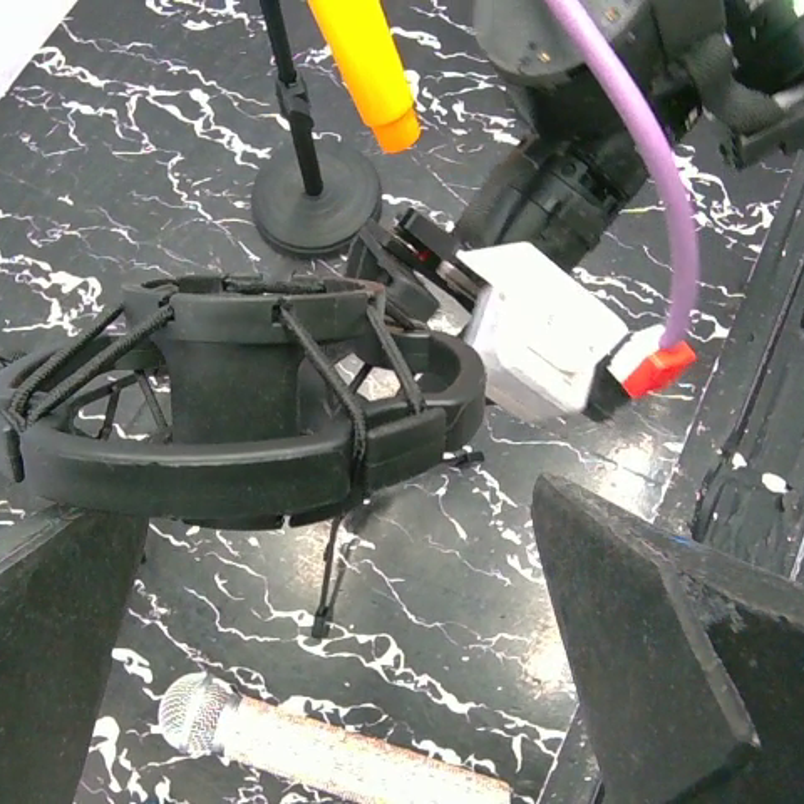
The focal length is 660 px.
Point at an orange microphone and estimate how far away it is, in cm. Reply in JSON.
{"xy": [354, 25], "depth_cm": 33.0}
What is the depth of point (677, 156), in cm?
57.1
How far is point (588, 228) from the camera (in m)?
0.284
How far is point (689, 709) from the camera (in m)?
0.083
